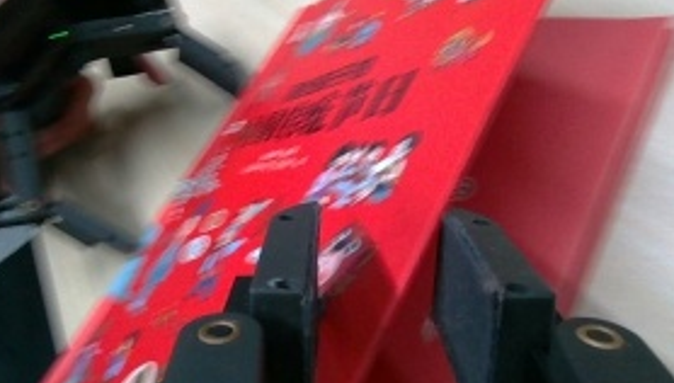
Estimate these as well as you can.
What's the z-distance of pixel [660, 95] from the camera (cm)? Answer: Maybe 17.9 cm.
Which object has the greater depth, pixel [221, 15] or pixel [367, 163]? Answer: Pixel [221, 15] is the more distant one.
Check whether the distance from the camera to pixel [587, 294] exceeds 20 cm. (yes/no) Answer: No.
